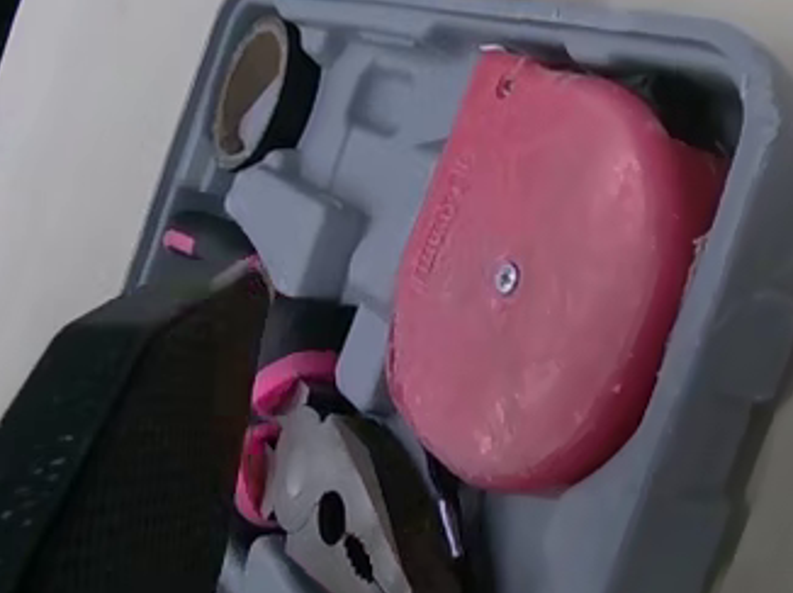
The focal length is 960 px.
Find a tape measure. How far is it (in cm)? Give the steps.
Location: (536, 280)
Endpoints: (470, 485), (612, 79)
Apparent size = √((612 − 470)² + (485 − 79)²) = 430 px
True size ≈ 5.7 cm
Depth = focal length × true size / apparent size = 960 × 5.7 / 430 = 12.7 cm
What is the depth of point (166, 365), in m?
0.072
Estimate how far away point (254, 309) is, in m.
0.096
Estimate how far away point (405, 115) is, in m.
0.186
